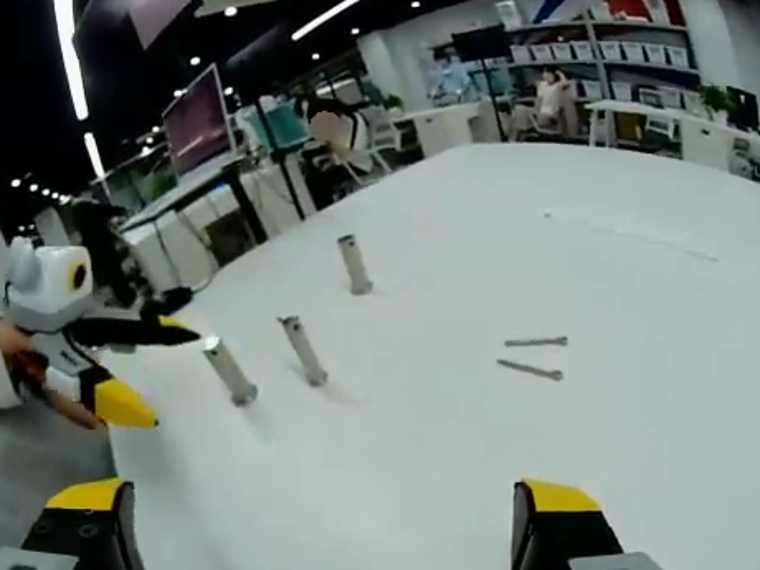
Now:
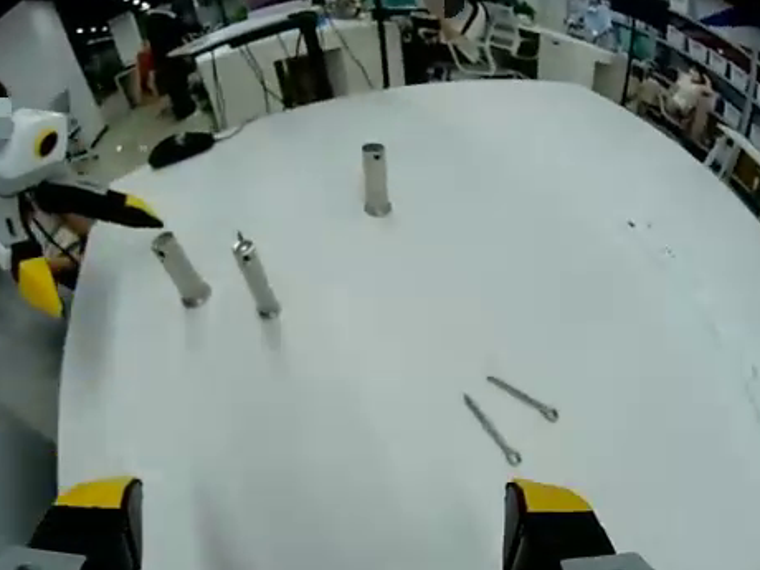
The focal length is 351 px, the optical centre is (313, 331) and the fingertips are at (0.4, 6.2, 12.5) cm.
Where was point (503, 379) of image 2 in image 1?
[517, 339]
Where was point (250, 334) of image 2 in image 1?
[312, 401]
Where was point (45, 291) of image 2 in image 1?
[129, 406]
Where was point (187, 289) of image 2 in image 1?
[238, 388]
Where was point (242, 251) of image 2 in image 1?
[291, 321]
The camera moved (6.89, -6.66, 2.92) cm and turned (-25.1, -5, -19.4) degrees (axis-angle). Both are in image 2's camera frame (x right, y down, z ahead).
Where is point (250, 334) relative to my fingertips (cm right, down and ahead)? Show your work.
Match in image 1: (312, 401)
Lens distortion: small
Corrected for the turn = (312, 401) rotated by (25.1, 5, 19.4) degrees = (346, 248)
Parallax in x = 346 − 250 = 96 px
Pixels from centre = 346 − 313 = 33 px
Depth = (focal length × move right − pixels from centre × move ahead) / parallax = (351 × 6.89 − 33 × 2.92) / 96 = (2418.39 − 96.36) / 96 = 2322.03 / 96 = 24.2 cm
Right of the camera = (x − centre x) × depth / focal length = (250 − 313) × 24.2 / 351 = -4.3 cm
Down from the camera = (y − centre y) × depth / focal length = (334 − 331) × 24.2 / 351 = 0.2 cm
From the fingertips = (right, down, depth) − fingertips = (-4.3, 0.2, 24.2) − (0.4, 6.2, 12.5) = (-4.7, -6.0, 11.7) cm
Between the fingers? no
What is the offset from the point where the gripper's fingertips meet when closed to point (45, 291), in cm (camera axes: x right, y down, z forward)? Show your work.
Match in image 1: (129, 406)
Lens distortion: too large to triangulate
Depth ≈ 17.7 cm
Right of the camera ≈ -17.3 cm
Down from the camera ≈ -2.6 cm
From the fingertips = (right, down, depth) − fingertips = (-17.3, -2.6, 17.7) − (0.4, 6.2, 12.5) = (-17.7, -8.8, 5.2) cm
Between the fingers? no
